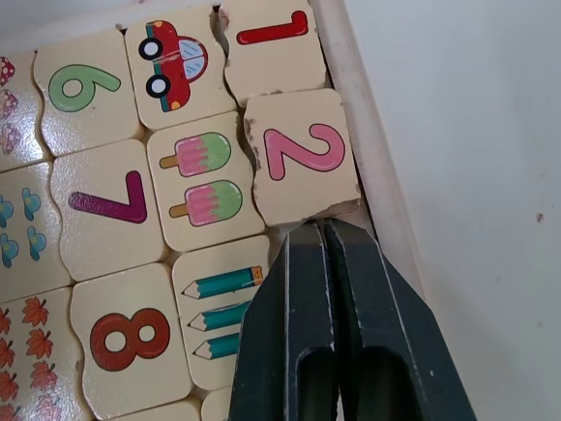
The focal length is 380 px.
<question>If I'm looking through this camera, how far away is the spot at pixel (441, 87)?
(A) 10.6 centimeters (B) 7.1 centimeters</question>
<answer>(A)</answer>
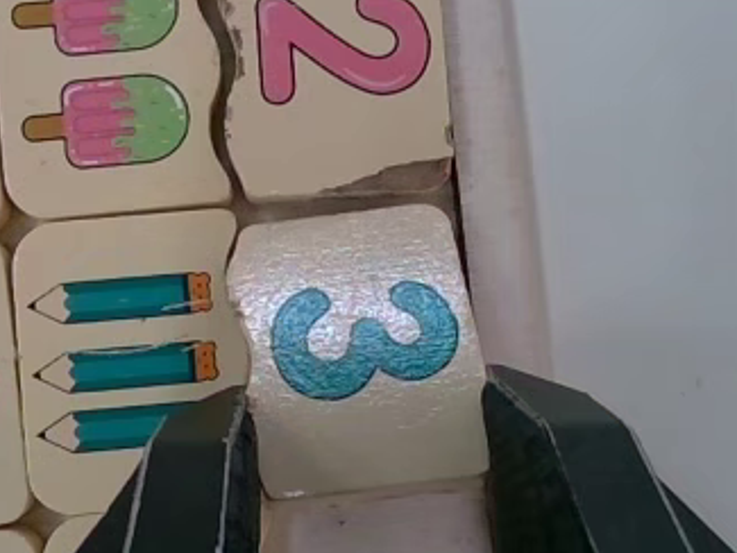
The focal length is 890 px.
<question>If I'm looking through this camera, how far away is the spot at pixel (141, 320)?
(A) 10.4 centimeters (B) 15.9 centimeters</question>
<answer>(A)</answer>
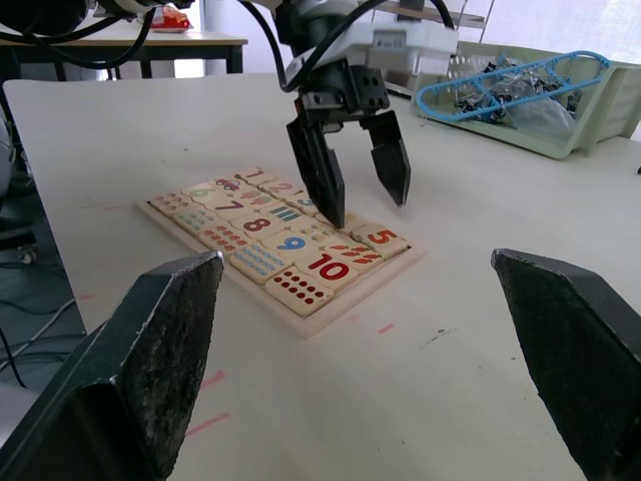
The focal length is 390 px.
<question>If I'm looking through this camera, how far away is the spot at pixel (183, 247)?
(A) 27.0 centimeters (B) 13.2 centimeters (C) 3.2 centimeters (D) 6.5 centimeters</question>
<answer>(A)</answer>
